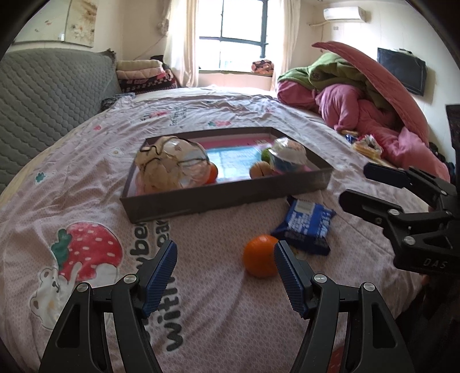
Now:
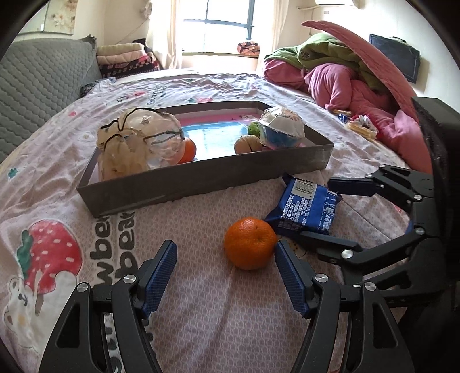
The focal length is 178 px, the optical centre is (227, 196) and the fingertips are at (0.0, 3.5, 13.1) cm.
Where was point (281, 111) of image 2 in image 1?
[287, 143]
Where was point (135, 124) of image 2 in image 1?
[170, 150]
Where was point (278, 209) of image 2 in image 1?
[284, 222]
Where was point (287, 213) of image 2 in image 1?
[292, 225]
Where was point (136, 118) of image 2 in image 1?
[170, 145]
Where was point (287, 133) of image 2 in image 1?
[291, 162]
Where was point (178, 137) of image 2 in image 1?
[205, 163]
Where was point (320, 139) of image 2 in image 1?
[322, 163]
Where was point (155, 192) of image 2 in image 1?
[185, 206]
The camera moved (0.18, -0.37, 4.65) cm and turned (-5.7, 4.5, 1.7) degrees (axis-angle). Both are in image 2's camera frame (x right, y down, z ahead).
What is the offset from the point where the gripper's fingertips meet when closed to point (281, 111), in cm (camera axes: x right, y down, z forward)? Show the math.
Same point in image 1: (287, 143)
Lens distortion: too large to triangulate
Estimated depth ≈ 16.0 cm
Right of the camera ≈ 5.5 cm
Down from the camera ≈ -8.7 cm
Offset = (right, down, depth) − fingertips = (5.5, -8.7, 16.0) − (0.0, 3.5, 13.1) = (5.5, -12.2, 2.9) cm
Between the fingers? no
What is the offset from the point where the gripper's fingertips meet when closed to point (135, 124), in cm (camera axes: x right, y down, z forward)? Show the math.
Same point in image 1: (170, 150)
Lens distortion: too large to triangulate
Estimated depth ≈ 14.5 cm
Right of the camera ≈ -8.9 cm
Down from the camera ≈ -7.1 cm
Offset = (right, down, depth) − fingertips = (-8.9, -7.1, 14.5) − (0.0, 3.5, 13.1) = (-8.9, -10.6, 1.4) cm
Between the fingers? no
